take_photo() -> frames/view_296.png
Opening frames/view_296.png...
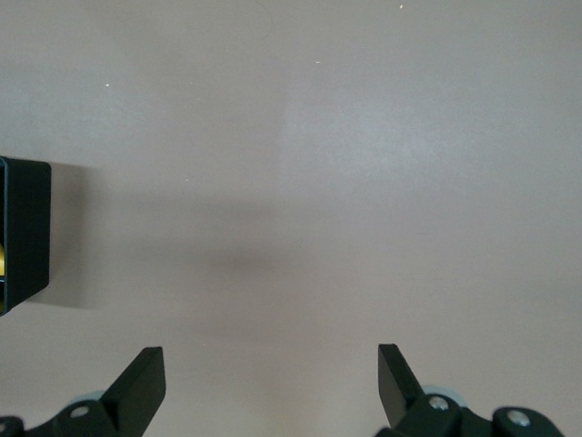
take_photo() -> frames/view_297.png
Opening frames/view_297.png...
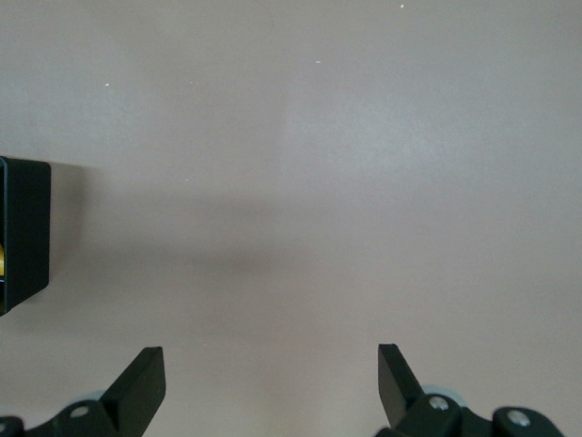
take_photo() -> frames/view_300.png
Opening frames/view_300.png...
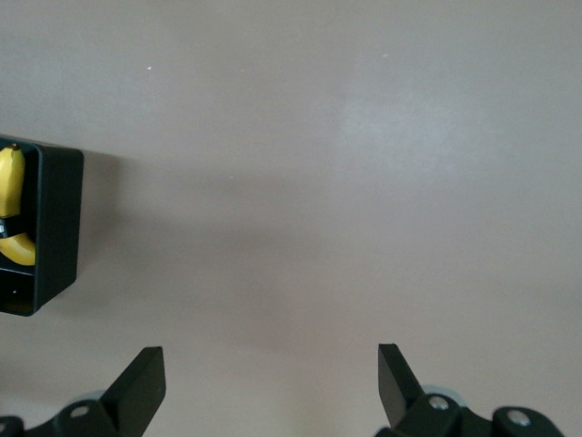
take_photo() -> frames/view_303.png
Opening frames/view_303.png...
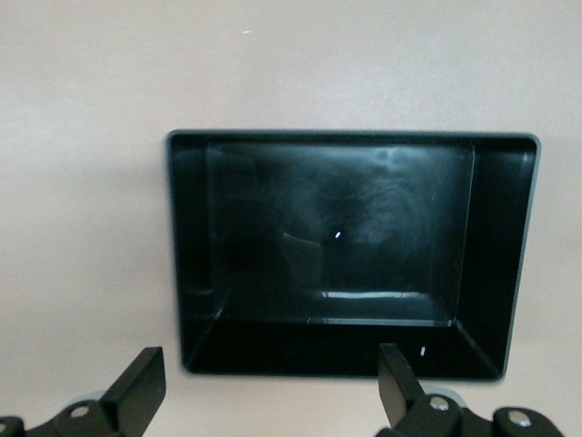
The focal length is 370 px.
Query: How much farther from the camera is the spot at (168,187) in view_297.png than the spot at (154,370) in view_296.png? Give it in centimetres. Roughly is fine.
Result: 47
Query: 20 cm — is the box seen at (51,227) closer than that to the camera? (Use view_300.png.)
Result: No
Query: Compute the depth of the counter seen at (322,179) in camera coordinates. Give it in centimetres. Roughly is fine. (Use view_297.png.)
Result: 59
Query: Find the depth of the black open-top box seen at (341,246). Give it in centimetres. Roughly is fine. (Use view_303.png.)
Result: 44
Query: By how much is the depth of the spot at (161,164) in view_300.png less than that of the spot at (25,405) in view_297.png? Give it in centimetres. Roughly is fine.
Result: 13
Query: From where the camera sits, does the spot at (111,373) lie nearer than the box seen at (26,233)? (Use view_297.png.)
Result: No
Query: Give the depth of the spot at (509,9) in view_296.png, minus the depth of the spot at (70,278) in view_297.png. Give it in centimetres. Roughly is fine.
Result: -11
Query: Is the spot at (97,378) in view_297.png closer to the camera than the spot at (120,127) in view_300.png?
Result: No
